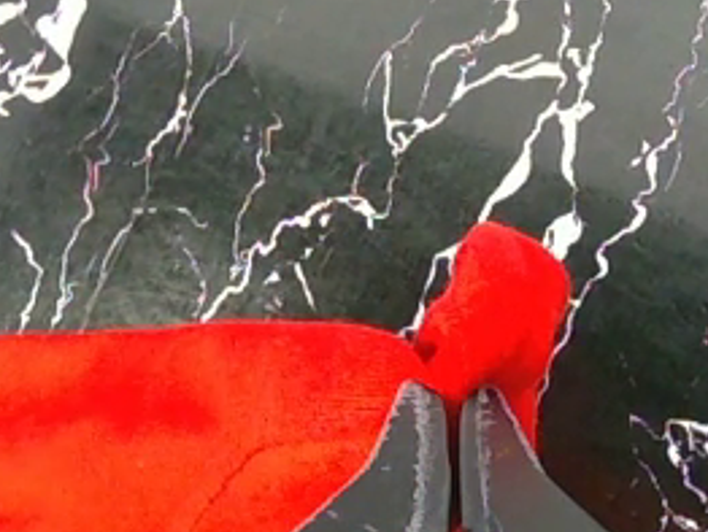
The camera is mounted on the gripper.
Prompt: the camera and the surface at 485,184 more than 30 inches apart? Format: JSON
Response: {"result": false}

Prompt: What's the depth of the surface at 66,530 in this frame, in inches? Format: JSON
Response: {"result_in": 13.7}

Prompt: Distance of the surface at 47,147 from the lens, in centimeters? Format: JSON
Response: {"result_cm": 43.7}

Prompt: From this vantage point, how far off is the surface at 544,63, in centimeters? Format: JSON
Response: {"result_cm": 39.6}

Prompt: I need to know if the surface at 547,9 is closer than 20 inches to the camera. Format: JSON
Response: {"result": true}

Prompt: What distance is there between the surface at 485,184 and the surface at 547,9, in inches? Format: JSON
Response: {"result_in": 2.8}

